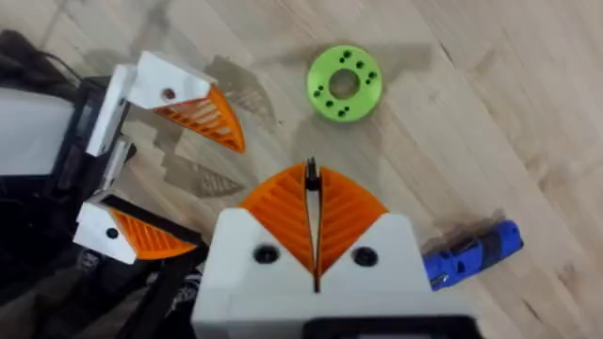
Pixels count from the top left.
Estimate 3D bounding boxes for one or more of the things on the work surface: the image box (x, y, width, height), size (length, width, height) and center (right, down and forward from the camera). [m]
green plastic ring: [307, 45, 76, 76], [0.087, 0.085, 0.021], [0.051, -0.103, 0.414] m

